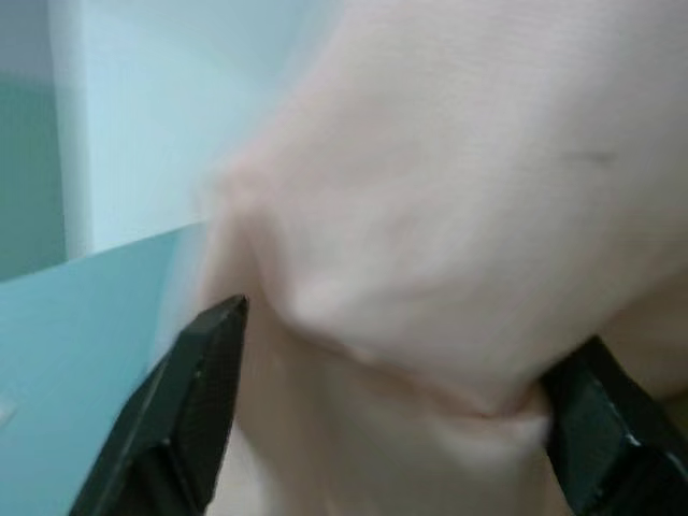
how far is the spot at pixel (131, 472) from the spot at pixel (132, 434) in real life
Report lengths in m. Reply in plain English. Going straight from the spot at pixel (132, 434) to the spot at pixel (131, 472) covers 0.005m.
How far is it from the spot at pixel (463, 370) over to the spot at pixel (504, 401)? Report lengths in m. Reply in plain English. A string stretched from the spot at pixel (463, 370) to the spot at pixel (504, 401) would measure 0.012m.
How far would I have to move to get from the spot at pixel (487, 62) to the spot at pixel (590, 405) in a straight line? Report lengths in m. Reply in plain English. The Euclidean distance from the spot at pixel (487, 62) to the spot at pixel (590, 405) measures 0.060m.
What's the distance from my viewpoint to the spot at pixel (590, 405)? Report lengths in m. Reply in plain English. From the viewpoint of this photo, the spot at pixel (590, 405) is 0.075m away.
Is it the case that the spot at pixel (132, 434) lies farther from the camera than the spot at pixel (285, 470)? no
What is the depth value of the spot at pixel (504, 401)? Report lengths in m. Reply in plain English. The range from the camera to the spot at pixel (504, 401) is 0.082m.
